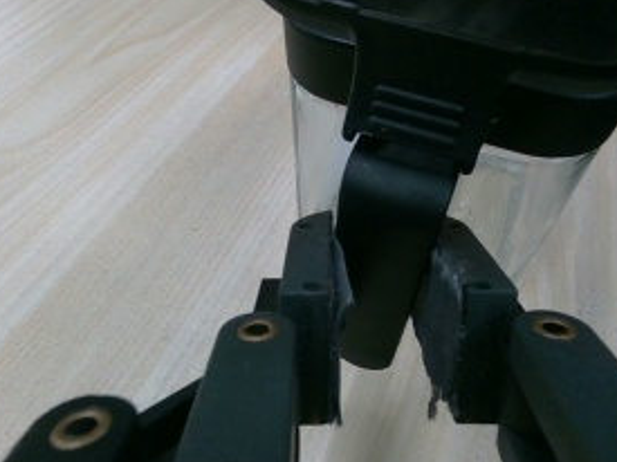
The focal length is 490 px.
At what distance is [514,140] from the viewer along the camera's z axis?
77 mm

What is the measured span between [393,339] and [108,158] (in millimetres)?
144

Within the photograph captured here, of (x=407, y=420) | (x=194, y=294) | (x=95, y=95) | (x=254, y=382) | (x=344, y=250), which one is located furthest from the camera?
(x=95, y=95)

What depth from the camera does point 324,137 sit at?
0.094 metres

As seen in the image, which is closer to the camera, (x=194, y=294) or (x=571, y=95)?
(x=571, y=95)

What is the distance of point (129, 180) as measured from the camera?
18.6cm

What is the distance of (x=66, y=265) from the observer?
164mm

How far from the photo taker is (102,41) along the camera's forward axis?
240mm

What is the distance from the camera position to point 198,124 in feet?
0.667

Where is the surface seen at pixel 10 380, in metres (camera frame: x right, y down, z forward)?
(-0.084, 0.042, 0.142)

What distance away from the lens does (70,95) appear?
21.6cm

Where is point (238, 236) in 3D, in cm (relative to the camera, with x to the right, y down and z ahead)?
(-2.4, 0.2, 17.0)

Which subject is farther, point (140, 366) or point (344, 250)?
point (140, 366)

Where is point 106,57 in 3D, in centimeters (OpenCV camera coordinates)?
(-9.5, -8.2, 23.2)

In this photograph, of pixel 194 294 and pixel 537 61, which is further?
pixel 194 294

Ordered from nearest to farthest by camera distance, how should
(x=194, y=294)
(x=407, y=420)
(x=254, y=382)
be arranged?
1. (x=254, y=382)
2. (x=407, y=420)
3. (x=194, y=294)

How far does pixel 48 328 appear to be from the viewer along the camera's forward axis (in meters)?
0.151

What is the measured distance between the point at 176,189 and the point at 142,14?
0.126 m

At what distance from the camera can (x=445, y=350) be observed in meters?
0.078

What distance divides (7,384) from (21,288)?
31 millimetres

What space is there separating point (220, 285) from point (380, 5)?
4.43 inches

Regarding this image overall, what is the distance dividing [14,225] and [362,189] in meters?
0.148

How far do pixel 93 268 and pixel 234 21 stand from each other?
15.1 cm
